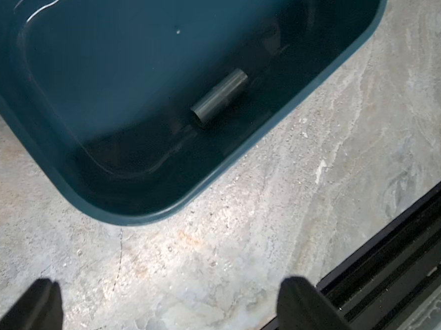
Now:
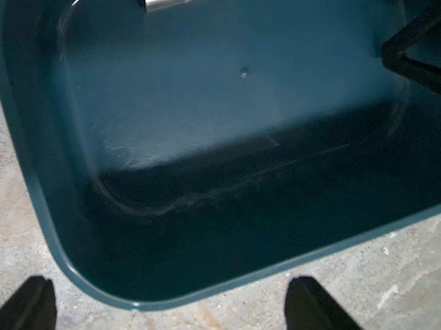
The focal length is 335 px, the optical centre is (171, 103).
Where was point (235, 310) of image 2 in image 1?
[206, 223]
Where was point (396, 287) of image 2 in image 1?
[323, 162]
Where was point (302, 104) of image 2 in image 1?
[200, 36]
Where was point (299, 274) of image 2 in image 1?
[245, 174]
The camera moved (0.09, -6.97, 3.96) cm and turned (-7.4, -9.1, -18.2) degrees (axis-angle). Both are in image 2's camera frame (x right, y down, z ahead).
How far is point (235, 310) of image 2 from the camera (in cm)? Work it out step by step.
Same point in image 1: (206, 223)
Lens distortion: small, but non-square pixels can throw off triangulation
Estimated depth ≈ 23.5 cm
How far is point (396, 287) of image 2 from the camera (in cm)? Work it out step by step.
Same point in image 1: (323, 162)
Lens distortion: small, but non-square pixels can throw off triangulation
Estimated depth ≈ 25.4 cm
